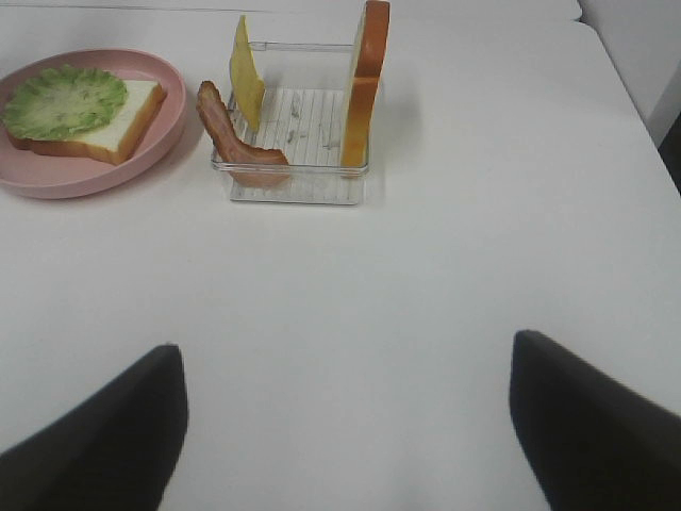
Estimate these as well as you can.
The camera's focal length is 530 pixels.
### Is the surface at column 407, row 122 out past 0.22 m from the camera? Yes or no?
Yes

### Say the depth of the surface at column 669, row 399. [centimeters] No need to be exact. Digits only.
36

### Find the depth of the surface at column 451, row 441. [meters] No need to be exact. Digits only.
0.34

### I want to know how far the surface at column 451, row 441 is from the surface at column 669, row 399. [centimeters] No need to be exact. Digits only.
15

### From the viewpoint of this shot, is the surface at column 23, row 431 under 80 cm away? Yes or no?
Yes

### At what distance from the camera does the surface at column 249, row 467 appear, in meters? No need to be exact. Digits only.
0.33

